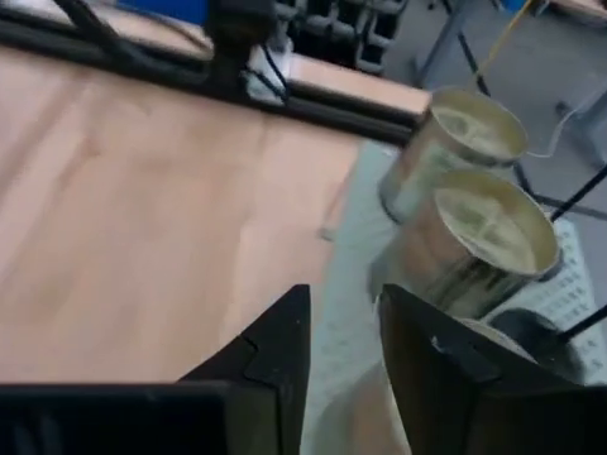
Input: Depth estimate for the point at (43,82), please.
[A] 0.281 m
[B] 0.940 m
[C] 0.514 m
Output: [C] 0.514 m
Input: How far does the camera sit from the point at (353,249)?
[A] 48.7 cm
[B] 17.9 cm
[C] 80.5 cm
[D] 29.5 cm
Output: [D] 29.5 cm
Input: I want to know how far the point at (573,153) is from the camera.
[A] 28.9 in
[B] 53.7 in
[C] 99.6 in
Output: [C] 99.6 in
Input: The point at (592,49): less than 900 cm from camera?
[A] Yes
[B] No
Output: [A] Yes
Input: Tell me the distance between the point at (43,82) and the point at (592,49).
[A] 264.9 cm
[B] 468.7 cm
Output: [B] 468.7 cm
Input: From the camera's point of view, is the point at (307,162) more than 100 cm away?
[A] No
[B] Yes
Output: [A] No
